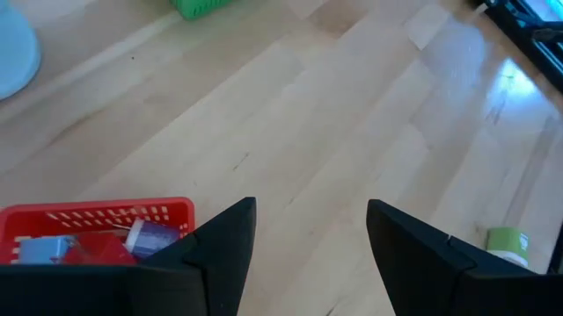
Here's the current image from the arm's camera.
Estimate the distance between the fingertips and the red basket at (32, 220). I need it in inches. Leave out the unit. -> 7.3
